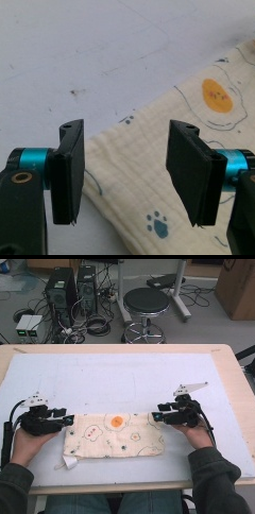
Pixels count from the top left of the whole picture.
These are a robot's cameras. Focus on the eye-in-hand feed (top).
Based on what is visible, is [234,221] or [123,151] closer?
[234,221]

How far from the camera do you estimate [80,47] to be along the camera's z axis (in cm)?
23.1

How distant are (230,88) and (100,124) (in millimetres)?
160

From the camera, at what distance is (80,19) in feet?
0.869

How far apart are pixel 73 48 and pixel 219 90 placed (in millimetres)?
157

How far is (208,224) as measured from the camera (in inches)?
3.13

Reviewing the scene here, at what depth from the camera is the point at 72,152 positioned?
0.253 ft

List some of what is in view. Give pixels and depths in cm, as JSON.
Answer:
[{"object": "cloth", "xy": [250, 132], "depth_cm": 22.4}]

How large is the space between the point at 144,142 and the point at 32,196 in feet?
0.413

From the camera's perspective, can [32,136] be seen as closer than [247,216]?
No

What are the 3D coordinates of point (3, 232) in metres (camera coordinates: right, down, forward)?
(-0.027, 0.023, 0.048)

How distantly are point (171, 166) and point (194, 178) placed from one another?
0.080 feet

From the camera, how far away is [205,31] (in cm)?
33.4

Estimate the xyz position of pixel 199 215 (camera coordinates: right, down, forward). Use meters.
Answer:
(0.024, 0.029, 0.079)

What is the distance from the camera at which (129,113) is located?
0.193 metres

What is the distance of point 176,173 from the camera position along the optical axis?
0.099 m

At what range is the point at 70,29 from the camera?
24.7cm

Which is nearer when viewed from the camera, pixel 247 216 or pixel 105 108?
pixel 247 216
